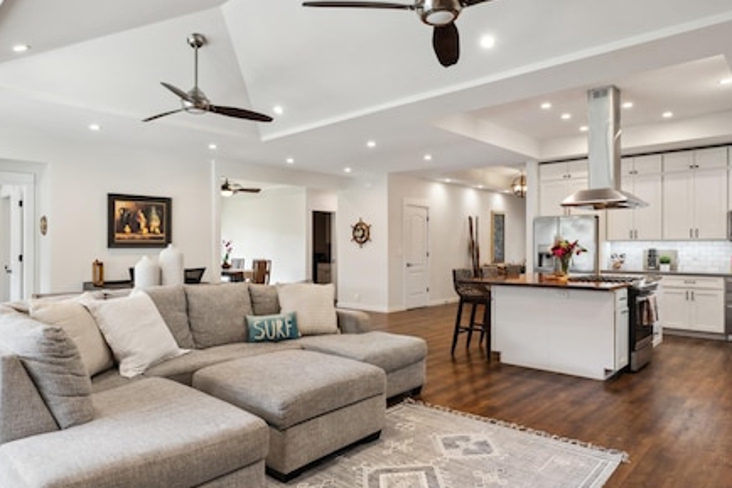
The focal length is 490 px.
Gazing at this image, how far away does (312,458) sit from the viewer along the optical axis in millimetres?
2577

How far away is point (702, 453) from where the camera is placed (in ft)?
9.98

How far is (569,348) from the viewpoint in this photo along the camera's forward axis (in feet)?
16.0

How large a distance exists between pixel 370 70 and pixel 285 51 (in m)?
0.84

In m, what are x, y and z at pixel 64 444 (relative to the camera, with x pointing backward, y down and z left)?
(-1.72, 0.74, 1.12)

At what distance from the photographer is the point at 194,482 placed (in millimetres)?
1813

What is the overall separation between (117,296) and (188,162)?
14.4 feet

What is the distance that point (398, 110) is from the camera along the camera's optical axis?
5281 millimetres

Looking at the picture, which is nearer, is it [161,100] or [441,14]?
[441,14]

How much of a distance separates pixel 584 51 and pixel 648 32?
0.42m

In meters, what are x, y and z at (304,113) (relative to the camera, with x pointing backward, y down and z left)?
(-5.88, -1.51, 0.74)

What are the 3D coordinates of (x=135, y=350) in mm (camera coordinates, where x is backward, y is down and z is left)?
(-2919, 656, 1421)

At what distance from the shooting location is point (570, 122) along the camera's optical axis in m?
6.99

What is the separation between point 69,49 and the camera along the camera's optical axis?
174 inches

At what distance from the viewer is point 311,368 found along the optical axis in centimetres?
287

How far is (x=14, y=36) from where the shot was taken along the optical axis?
11.5 feet

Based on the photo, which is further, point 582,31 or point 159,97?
point 159,97

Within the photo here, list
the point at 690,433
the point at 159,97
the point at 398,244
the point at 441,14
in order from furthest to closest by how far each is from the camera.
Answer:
the point at 398,244
the point at 159,97
the point at 690,433
the point at 441,14

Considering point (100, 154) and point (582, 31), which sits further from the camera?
point (100, 154)

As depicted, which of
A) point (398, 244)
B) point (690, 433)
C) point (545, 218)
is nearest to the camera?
point (690, 433)

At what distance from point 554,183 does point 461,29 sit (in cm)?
473

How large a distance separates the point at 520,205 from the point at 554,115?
7040mm

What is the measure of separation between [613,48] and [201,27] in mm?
3473
